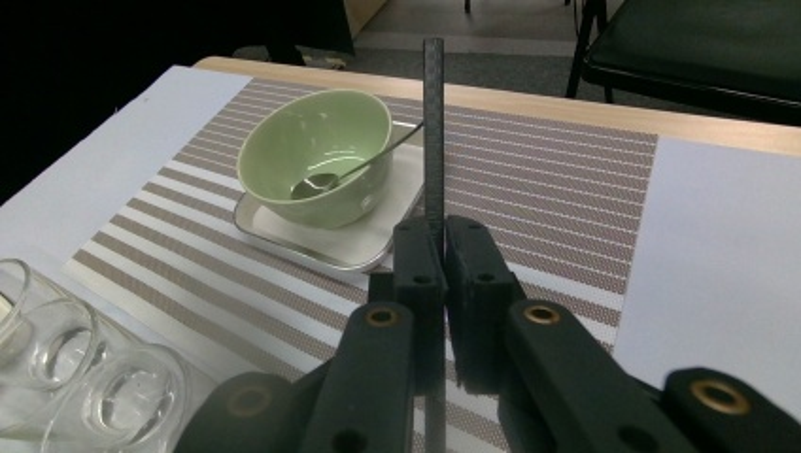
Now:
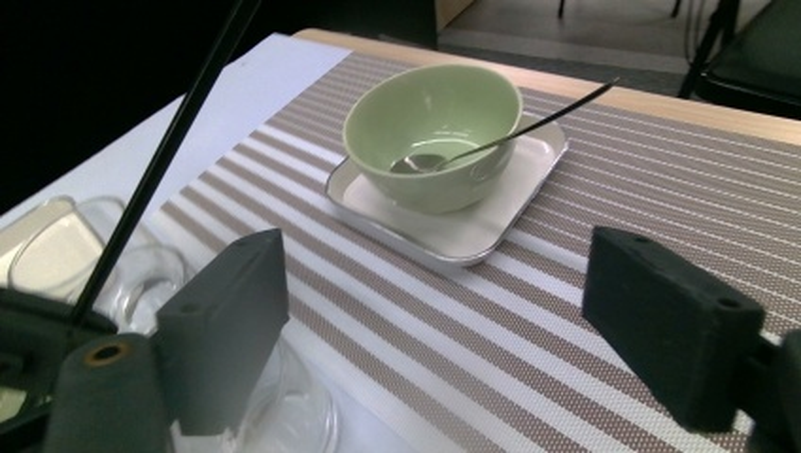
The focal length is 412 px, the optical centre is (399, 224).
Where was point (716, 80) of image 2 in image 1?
[595, 64]
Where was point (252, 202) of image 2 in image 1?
[166, 239]
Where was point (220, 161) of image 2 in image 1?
[130, 202]
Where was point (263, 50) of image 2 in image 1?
[164, 83]
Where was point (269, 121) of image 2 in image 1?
[176, 156]
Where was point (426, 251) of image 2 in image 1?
[326, 264]
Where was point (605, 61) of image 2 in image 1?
[512, 50]
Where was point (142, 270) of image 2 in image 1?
[57, 324]
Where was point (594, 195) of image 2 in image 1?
[469, 192]
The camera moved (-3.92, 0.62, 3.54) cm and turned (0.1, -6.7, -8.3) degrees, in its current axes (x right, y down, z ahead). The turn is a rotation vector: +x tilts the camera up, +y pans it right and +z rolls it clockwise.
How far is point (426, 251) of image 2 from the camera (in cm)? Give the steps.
Same point in image 1: (326, 264)
Lens distortion: small
Corrected for the turn = (326, 264) rotated by (-0.1, 6.7, 8.3) degrees = (370, 257)
Shift in x = 370 − 426 = -56 px
Pixels from centre = 370 − 399 = -29 px
Depth = (focal length × move right − pixels from centre × move ahead) ÷ shift = (412 × (-3.92) − (-29) × 3.54) ÷ (-56) = (-1615.04 − (-102.66)) ÷ (-56) = -1512.38 ÷ (-56) = 27.0 cm
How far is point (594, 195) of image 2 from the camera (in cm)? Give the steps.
Same point in image 1: (469, 192)
Lens distortion: small
Corrected for the turn = (469, 192) rotated by (-0.1, 6.7, 8.3) degrees = (524, 206)
Shift in x = 524 − 594 = -70 px
Pixels from centre = 524 − 399 = 125 px
Depth = (focal length × move right − pixels from centre × move ahead) ÷ shift = (412 × (-3.92) − 125 × 3.54) ÷ (-70) = (-1615.04 − 442.5) ÷ (-70) = -2057.54 ÷ (-70) = 29.4 cm
